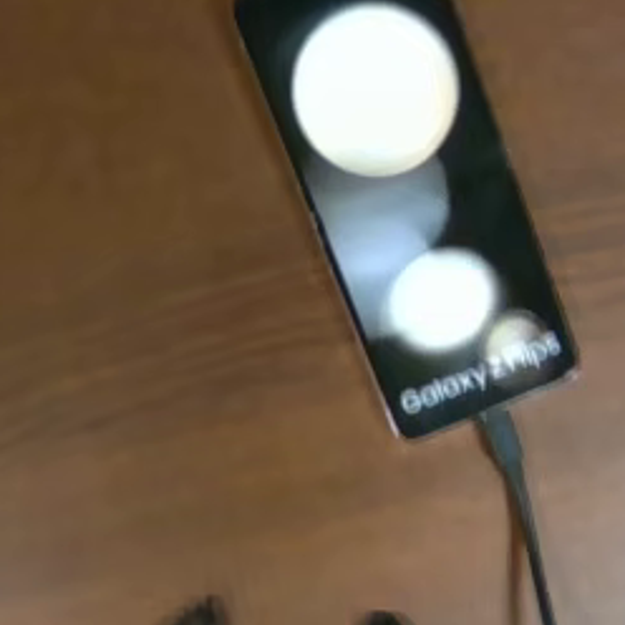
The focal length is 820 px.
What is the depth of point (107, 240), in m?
0.281
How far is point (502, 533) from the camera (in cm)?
30.3
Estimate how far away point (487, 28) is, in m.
0.283
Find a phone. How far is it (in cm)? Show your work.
Pixel: (351, 34)
Edge pixels: (313, 218), (503, 145)
Size in pixels = sqrt((503 - 313)^2 + (218 - 145)^2) = 204 px
Real size: about 7.0 cm
Depth = focal length * real size / size in pixels = 820 * 7.0 / 204 = 28.1 cm
